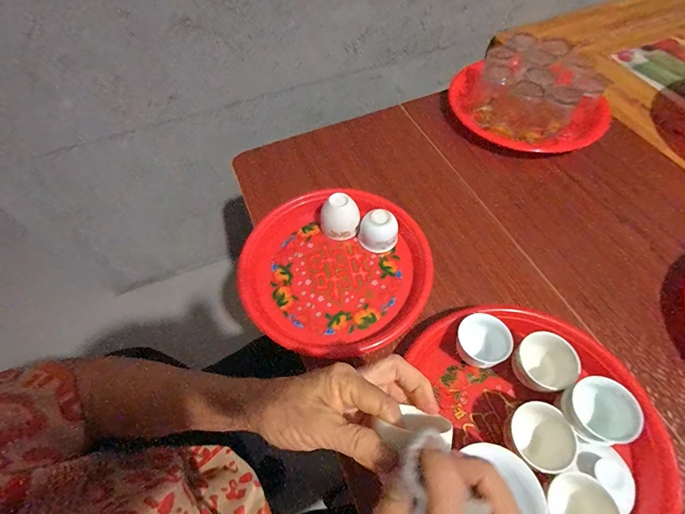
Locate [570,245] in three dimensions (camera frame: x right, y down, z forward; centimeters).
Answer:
(31.3, -1.6, 48.6)

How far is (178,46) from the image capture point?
2.015 feet

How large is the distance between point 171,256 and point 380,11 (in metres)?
0.825

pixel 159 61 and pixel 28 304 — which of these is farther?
pixel 28 304

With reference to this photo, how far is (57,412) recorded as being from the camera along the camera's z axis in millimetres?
263

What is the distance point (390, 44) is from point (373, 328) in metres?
0.633

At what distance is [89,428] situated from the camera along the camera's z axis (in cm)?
27.3

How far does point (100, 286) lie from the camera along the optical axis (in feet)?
3.303

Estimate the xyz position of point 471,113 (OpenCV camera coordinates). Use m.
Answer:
(0.227, -0.253, 0.621)

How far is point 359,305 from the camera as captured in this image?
0.440 m

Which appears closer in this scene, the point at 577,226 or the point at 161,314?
the point at 577,226

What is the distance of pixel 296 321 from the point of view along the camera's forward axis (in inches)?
17.07

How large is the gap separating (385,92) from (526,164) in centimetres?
42.3

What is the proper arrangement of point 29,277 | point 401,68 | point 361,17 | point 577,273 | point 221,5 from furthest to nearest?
point 29,277 > point 401,68 > point 361,17 > point 221,5 > point 577,273

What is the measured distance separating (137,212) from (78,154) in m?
0.209

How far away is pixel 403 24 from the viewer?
72.4 centimetres

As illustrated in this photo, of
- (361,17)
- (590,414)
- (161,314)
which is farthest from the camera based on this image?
(161,314)

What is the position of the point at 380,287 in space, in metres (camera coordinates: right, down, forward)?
(0.049, 0.039, 0.452)

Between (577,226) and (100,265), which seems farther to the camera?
(100,265)

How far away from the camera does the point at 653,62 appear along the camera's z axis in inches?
29.43

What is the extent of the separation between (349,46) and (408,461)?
764 millimetres

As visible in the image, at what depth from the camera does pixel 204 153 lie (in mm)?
817

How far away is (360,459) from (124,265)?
1.001m
